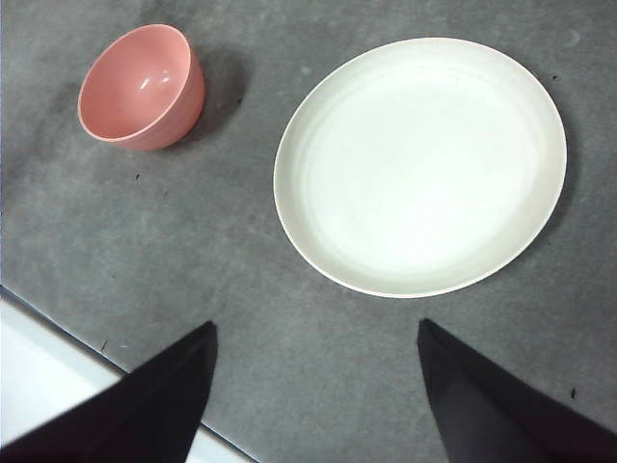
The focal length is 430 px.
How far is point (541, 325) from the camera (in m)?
0.267
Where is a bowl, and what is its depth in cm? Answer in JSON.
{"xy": [140, 85], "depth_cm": 42.5}
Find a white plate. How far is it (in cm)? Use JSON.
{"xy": [420, 164], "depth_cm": 32.3}
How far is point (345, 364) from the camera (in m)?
0.297
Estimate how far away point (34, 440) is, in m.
0.070
